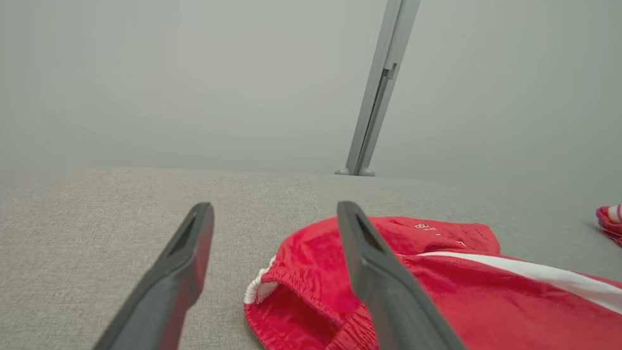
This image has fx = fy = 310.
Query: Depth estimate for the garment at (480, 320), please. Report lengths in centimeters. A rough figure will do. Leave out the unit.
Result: 24
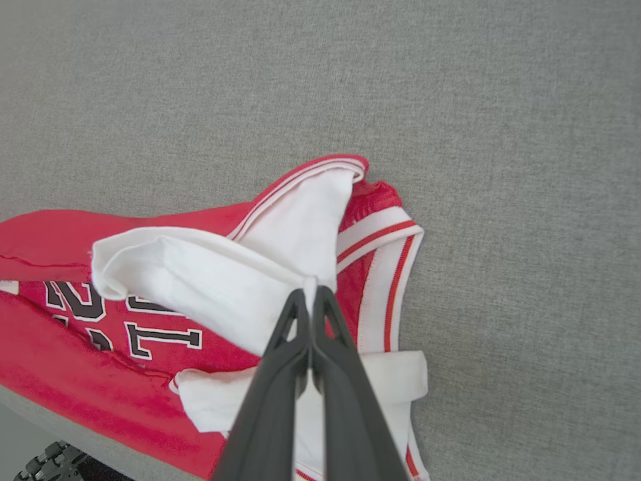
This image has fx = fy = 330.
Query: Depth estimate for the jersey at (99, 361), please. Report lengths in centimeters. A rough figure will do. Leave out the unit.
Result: 22
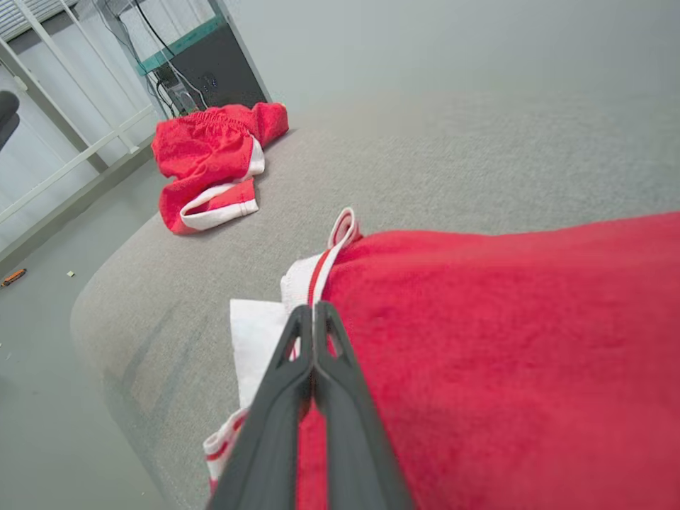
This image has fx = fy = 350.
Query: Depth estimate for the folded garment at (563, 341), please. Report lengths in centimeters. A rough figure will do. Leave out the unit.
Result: 13
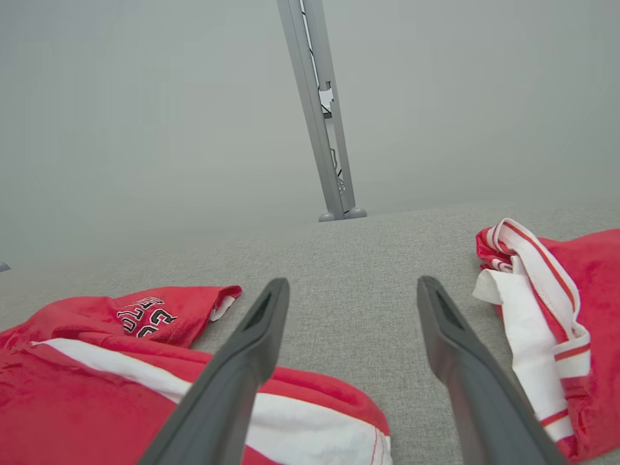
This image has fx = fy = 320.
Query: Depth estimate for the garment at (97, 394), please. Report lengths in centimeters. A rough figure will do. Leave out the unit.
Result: 22
